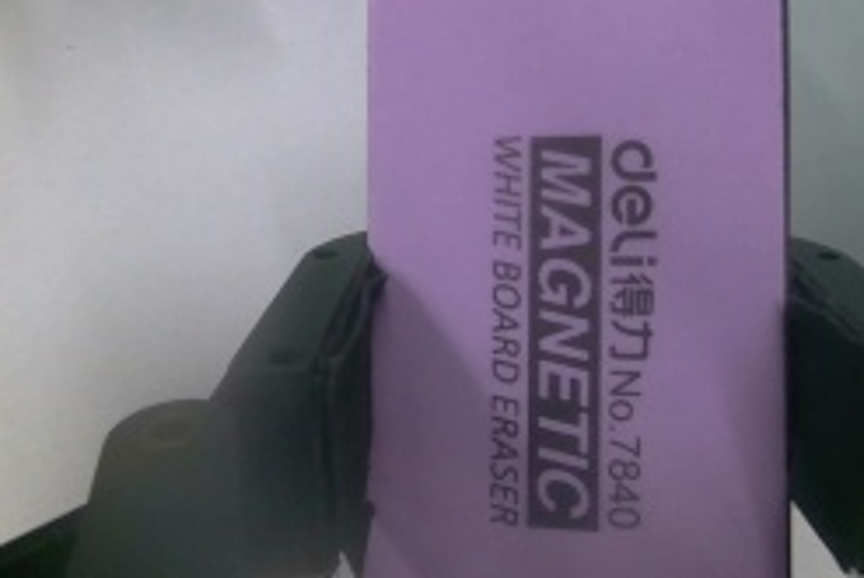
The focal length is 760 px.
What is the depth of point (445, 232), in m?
0.086
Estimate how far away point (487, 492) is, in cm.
8.4
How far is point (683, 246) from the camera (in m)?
0.080
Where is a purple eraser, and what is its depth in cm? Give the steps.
Location: (578, 485)
Endpoints: (379, 260), (781, 260)
Size in pixels = 781 - 379 = 402 px
Actual size ≈ 4.4 cm
Distance from the camera = focal length · actual size / size in pixels = 760 · 4.4 / 402 = 8.3 cm
